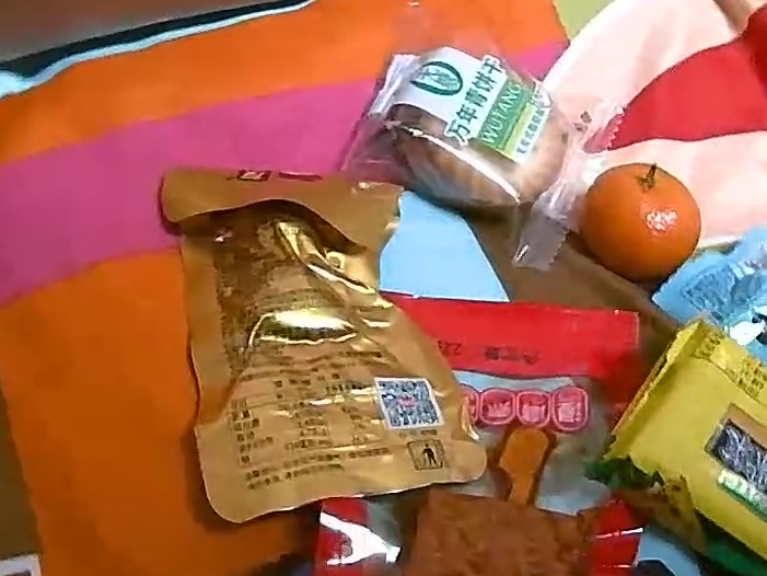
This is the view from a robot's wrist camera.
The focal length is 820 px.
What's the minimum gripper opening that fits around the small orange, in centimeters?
3.5
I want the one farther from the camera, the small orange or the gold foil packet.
small orange
